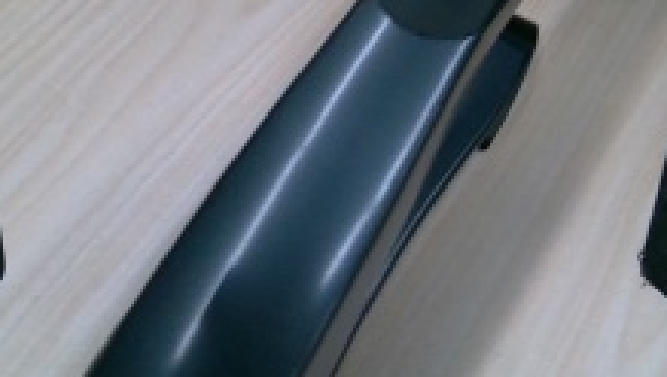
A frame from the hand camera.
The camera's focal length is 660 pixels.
sensor-to-spot at pixel (132, 253) distance (cm):
21.3
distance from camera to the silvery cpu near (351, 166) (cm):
Not in view.
